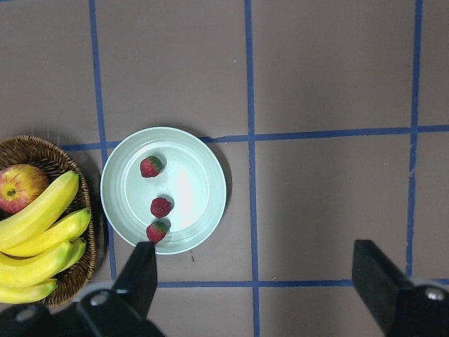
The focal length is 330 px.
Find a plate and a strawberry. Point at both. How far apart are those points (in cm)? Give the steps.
Plate: at (191, 179), depth ≈ 51.0 cm
Strawberry: at (150, 165), depth ≈ 48.5 cm
Offset in the image plane ≈ 6.1 cm
Depth offset = 51.0 - 48.5 = 2.5 cm
Distance = sqrt(offset in the image plane^2 + depth offset^2) = sqrt(6.1^2 + 2.5^2) = 6.6 cm
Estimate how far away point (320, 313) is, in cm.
52.6
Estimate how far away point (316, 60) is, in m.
0.474
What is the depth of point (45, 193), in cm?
46.5
